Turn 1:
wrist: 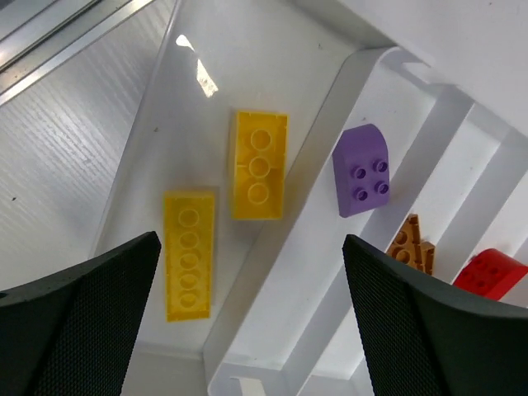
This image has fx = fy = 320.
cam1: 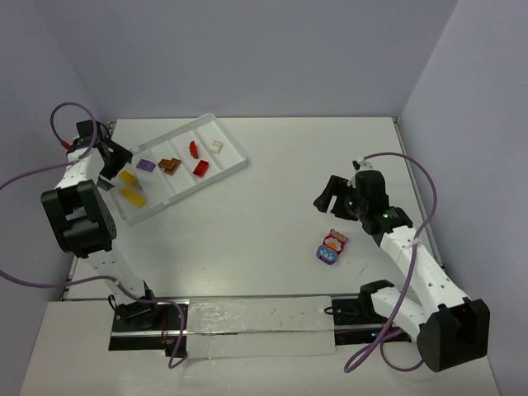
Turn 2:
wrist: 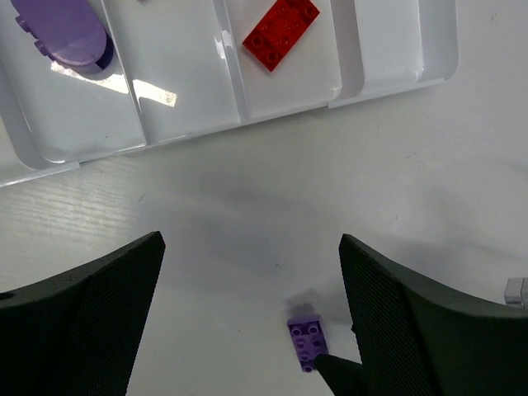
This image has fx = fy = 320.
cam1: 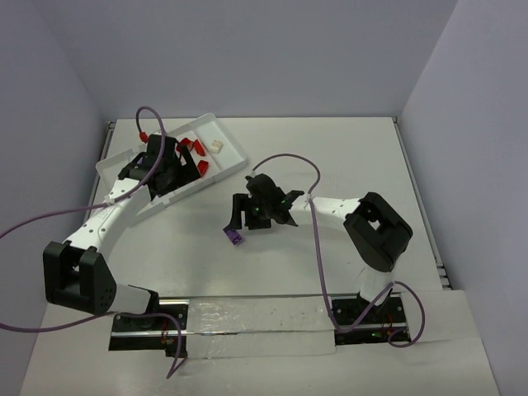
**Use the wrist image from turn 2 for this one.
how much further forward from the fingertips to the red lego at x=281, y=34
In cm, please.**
About 18.1 cm

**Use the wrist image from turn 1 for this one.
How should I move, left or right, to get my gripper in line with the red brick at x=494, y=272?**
Right

